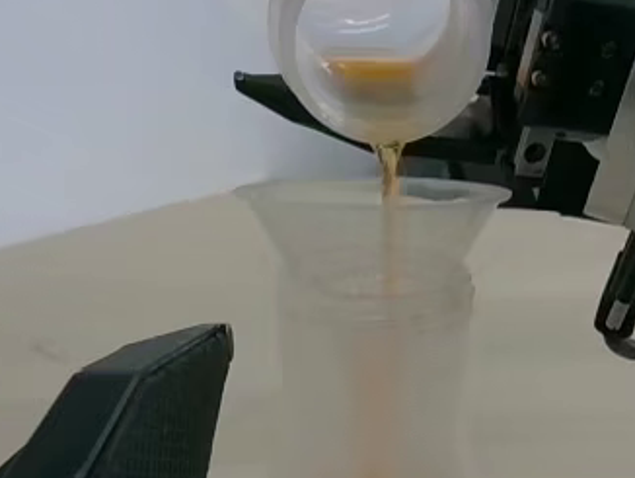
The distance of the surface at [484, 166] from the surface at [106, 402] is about fifteen centimetres.
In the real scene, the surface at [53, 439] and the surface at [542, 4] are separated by fifteen centimetres, point to point.
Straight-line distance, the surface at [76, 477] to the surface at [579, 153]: fifteen centimetres.
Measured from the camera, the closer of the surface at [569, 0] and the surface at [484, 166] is the surface at [569, 0].
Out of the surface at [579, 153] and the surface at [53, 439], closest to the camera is the surface at [53, 439].
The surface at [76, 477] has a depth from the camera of six centimetres.
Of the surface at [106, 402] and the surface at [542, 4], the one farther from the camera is the surface at [542, 4].
